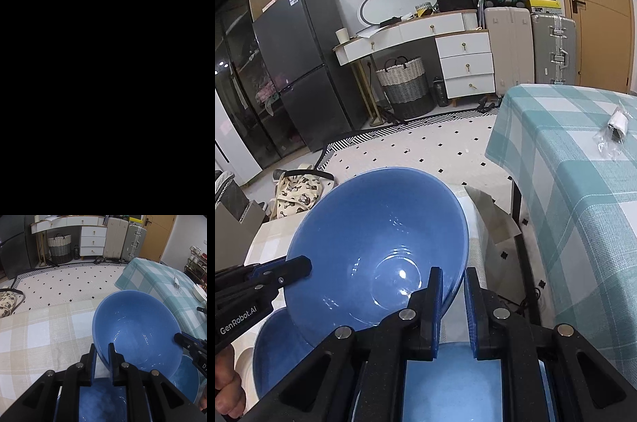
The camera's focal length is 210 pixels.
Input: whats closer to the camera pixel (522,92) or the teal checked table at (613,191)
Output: The teal checked table at (613,191)
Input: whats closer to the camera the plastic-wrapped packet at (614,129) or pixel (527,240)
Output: The plastic-wrapped packet at (614,129)
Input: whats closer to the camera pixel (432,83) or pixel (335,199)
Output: Pixel (335,199)
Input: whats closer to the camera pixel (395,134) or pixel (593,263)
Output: Pixel (593,263)
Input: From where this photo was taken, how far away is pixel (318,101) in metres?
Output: 1.239 m
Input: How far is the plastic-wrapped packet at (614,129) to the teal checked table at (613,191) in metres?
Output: 0.132 m
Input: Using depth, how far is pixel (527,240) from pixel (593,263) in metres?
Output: 0.482 m
